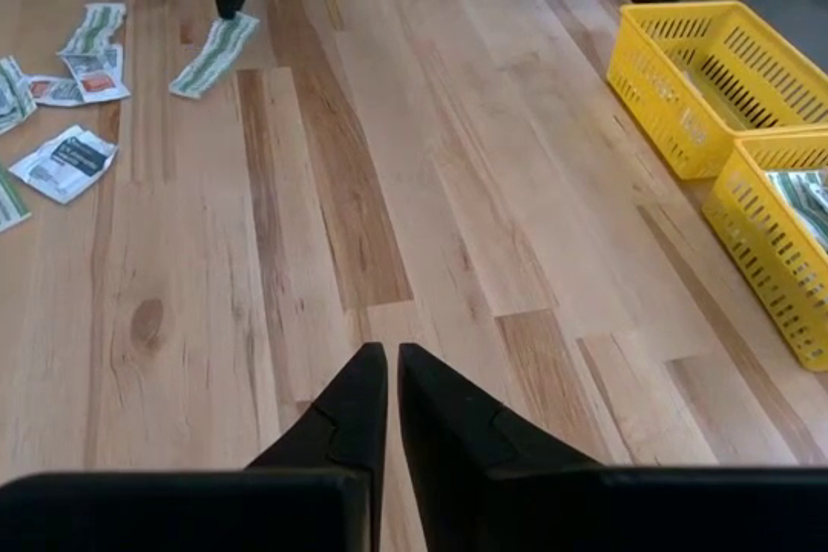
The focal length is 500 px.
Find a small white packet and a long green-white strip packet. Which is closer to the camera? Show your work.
Small white packet: pixel (69, 161), depth ≈ 33.1 cm
Long green-white strip packet: pixel (229, 32), depth ≈ 42.4 cm
Depths: 33.1 < 42.4
Closer: small white packet
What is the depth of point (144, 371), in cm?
26.0
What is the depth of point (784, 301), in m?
0.29
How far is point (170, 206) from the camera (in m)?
0.32
